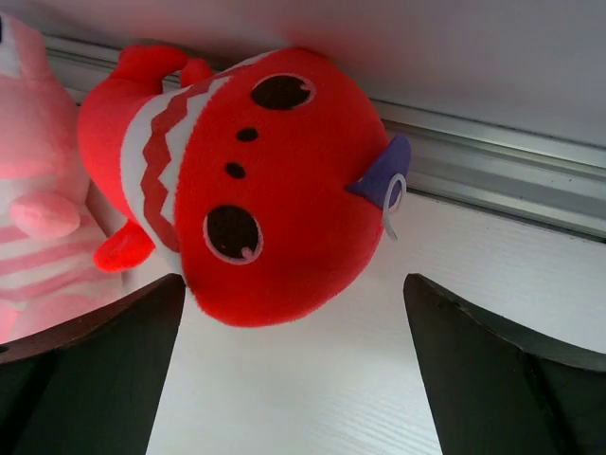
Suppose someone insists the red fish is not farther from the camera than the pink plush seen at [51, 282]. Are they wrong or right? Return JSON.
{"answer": "right"}
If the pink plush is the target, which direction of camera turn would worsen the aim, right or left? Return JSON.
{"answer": "right"}
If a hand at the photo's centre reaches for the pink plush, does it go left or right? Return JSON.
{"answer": "left"}
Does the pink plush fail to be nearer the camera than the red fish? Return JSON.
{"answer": "yes"}
